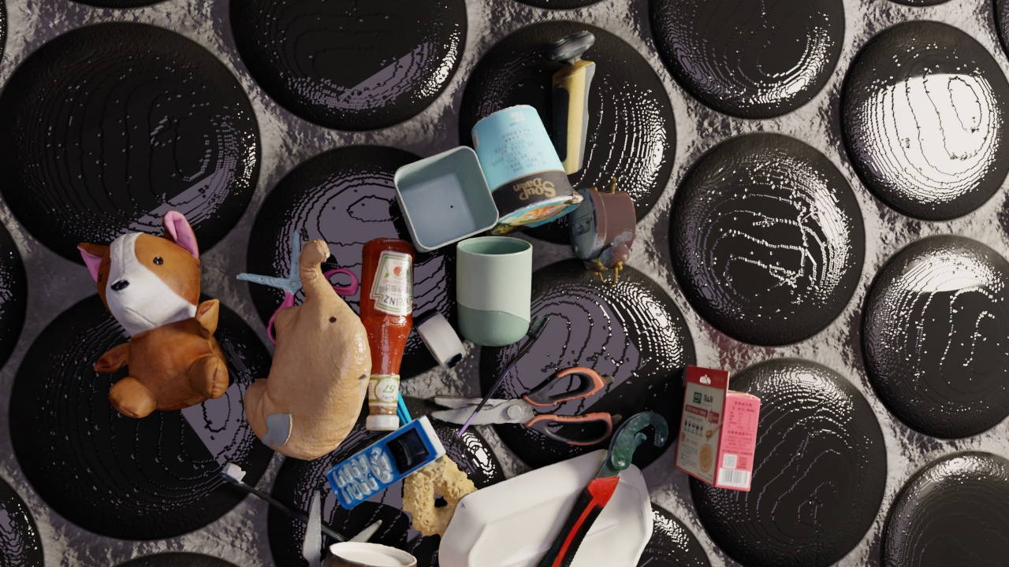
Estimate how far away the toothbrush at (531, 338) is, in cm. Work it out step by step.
Opposite edges: (541, 316), (460, 437)
Actual size parallel to the image plane ≈ 16.7 cm
Size in the image = √((541 − 460)² + (437 − 316)²) = 146 px
Focal length ≈ 720 px
Distance from the camera = focal length × actual size / size in the image = 720 × 16.7 / 146 = 82.4 cm
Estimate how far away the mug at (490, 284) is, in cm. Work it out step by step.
Opposite edges: (494, 236), (494, 346)
Actual size parallel to the image plane ≈ 12.4 cm
Size in the image = 346 − 236 = 110 px
Distance from the camera = focal length × actual size / size in the image = 720 × 12.4 / 110 = 81.2 cm
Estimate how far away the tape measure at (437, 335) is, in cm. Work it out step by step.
Opposite edges: (424, 313), (456, 364)
Actual size parallel to the image plane ≈ 6.7 cm
Size in the image = √((456 − 424)² + (364 − 313)²) = 60 px
Distance from the camera = focal length × actual size / size in the image = 720 × 6.7 / 60 = 80.4 cm
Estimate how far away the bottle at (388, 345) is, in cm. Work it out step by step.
Opposite edges: (386, 237), (386, 430)
Actual size parallel to the image plane ≈ 20.9 cm
Size in the image = 430 − 237 = 193 px
Distance from the camera = focal length × actual size / size in the image = 720 × 20.9 / 193 = 78.0 cm
